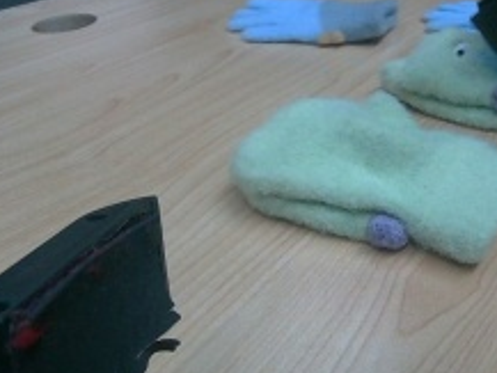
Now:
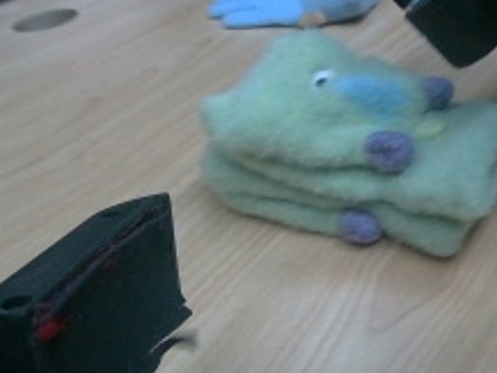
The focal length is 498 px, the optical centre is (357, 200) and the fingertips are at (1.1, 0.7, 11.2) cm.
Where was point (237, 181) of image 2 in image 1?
[267, 183]
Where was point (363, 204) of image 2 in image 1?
[392, 210]
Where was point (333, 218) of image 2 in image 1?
[362, 223]
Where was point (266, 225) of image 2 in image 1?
[293, 227]
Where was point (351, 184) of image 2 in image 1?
[382, 190]
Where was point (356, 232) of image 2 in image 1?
[385, 237]
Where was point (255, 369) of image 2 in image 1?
[285, 365]
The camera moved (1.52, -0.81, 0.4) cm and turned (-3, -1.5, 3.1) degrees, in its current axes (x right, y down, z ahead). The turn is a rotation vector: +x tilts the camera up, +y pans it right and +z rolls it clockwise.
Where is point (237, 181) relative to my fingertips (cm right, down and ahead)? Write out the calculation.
Same point in image 1: (267, 183)
Lens distortion: small
Corrected for the turn = (267, 183) rotated by (3, 1.5, -3.1) degrees = (279, 162)
Parallax in x = 279 - 237 = 42 px
Pixels from centre = 279 - 357 = -78 px
Depth = (focal length * move right - pixels from centre * move ahead) / parallax = (498 * 1.52 - (-78) * 0.4) / 42 = (756.96 - (-31.2)) / 42 = 788.16 / 42 = 18.8 cm
Right of the camera = (x - centre x) * depth / focal length = (237 - 357) * 18.8 / 498 = -4.5 cm
Down from the camera = (y - centre y) * depth / focal length = (181 - 200) * 18.8 / 498 = -0.7 cm
Offset = (right, down, depth) - fingertips = (-4.5, -0.7, 18.8) - (1.1, 0.7, 11.2) = (-5.6, -1.4, 7.6) cm
If I closed now, would that point be between the fingertips? no
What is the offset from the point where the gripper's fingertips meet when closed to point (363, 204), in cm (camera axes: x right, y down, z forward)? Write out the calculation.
Same point in image 1: (392, 210)
Lens distortion: small
Corrected for the turn = (392, 210) rotated by (3, 1.5, -3.1) degrees = (405, 182)
Parallax in x = 405 - 363 = 42 px
Pixels from centre = 405 - 357 = 48 px
Depth = (focal length * move right - pixels from centre * move ahead) / parallax = (498 * 1.52 - 48 * 0.4) / 42 = (756.96 - 19.2) / 42 = 737.76 / 42 = 17.6 cm
Right of the camera = (x - centre x) * depth / focal length = (363 - 357) * 17.6 / 498 = 0.2 cm
Down from the camera = (y - centre y) * depth / focal length = (204 - 200) * 17.6 / 498 = 0.1 cm
Offset = (right, down, depth) - fingertips = (0.2, 0.1, 17.6) - (1.1, 0.7, 11.2) = (-0.9, -0.6, 6.4) cm
If I closed now, would that point be between the fingertips? no
